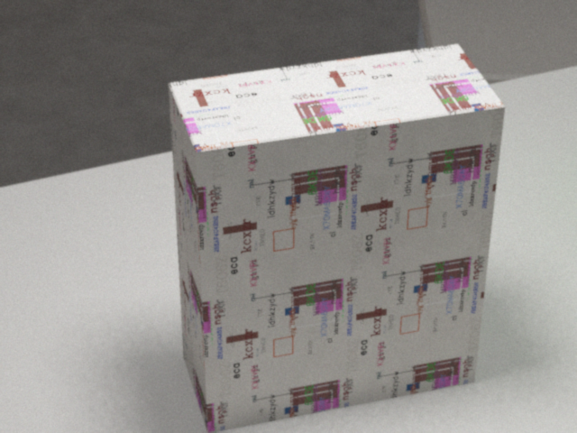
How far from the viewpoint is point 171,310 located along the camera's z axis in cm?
85.0

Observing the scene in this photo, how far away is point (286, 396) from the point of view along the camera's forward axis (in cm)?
76.5

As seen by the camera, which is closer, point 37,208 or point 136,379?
point 136,379

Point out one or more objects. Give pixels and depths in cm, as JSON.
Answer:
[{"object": "box", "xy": [333, 231], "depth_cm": 70.6}]

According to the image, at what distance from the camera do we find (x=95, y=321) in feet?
2.762

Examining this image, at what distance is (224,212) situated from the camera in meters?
0.681

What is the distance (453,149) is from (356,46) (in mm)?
2367

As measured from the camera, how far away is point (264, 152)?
2.189 ft

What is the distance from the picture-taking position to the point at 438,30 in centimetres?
214.5

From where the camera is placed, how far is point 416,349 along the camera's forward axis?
2.529 ft

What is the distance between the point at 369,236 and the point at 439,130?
0.223 ft

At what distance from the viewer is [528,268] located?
88.5cm

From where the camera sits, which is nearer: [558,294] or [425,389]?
[425,389]

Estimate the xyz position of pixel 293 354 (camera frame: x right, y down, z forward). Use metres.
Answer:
(0.003, 0.074, 0.748)

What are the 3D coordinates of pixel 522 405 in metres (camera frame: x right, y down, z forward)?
(0.131, 0.106, 0.785)

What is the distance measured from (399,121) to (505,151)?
331 millimetres

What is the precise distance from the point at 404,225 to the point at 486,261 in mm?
58

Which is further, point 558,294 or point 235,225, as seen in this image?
point 558,294
